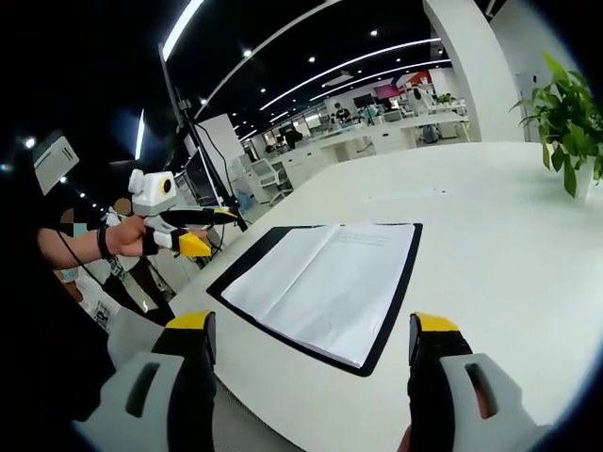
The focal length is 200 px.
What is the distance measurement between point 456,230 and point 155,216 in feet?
1.739

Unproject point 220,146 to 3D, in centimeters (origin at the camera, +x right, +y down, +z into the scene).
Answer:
(-205.0, -196.0, 404.7)

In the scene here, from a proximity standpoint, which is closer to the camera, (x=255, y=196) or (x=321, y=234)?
(x=321, y=234)

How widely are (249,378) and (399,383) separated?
20.8 centimetres

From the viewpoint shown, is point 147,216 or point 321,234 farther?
point 321,234

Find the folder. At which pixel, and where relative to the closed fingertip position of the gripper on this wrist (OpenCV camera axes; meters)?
(325, 282), offset (0.025, 0.031, 0.215)

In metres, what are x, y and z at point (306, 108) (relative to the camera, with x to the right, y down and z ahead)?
(-0.063, -3.728, 5.309)

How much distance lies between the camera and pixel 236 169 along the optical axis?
3.858 meters

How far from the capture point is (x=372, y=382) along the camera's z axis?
0.554 feet

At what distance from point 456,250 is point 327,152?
2.837 meters

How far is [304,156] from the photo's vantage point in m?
2.782

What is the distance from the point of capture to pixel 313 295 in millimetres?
325

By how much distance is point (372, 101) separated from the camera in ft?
15.129

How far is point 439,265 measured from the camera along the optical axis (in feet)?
0.882

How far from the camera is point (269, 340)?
282mm

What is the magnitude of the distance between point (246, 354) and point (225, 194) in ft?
2.211

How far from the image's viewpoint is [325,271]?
1.205 ft
